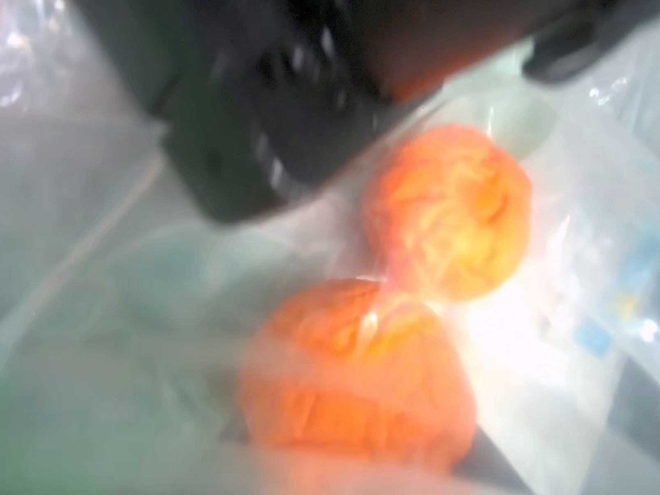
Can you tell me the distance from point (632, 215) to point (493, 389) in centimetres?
15.8

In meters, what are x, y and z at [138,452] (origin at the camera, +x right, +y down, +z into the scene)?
(-0.072, 0.073, 0.110)

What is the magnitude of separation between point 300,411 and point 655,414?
0.226m

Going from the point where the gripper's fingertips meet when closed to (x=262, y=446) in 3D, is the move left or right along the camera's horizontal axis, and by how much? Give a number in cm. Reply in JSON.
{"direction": "left", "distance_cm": 2.7}

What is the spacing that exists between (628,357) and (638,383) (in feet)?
0.050

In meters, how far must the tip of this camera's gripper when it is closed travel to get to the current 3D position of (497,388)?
0.095

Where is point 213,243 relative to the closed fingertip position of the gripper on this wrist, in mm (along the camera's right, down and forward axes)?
(-58, -53, 32)

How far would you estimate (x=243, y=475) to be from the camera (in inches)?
4.40

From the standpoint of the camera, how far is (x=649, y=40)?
20.7 cm

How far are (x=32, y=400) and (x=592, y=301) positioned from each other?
27.3 cm

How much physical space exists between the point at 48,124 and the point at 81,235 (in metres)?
0.044

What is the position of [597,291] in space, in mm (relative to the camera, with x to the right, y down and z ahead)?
(167, 26, 161)

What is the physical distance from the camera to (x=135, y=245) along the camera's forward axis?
0.396 feet

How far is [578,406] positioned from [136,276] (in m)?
0.233

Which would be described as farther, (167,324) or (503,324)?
(503,324)

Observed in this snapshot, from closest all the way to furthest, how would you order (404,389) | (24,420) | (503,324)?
1. (404,389)
2. (24,420)
3. (503,324)

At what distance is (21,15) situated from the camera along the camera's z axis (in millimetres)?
123

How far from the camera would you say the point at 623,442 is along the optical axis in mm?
147

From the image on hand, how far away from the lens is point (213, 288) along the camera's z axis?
0.124 m

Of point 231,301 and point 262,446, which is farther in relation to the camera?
point 231,301

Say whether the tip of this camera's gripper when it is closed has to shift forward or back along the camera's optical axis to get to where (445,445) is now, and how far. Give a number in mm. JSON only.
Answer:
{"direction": "back", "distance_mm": 25}

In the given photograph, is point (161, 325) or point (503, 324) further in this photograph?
point (503, 324)

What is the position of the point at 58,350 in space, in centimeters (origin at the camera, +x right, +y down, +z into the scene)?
(-10.1, 3.6, 11.0)

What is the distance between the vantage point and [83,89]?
0.404ft

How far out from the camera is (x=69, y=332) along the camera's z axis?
11.2 cm

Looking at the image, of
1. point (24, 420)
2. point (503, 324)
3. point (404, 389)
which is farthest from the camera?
point (503, 324)

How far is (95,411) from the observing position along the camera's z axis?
0.361ft
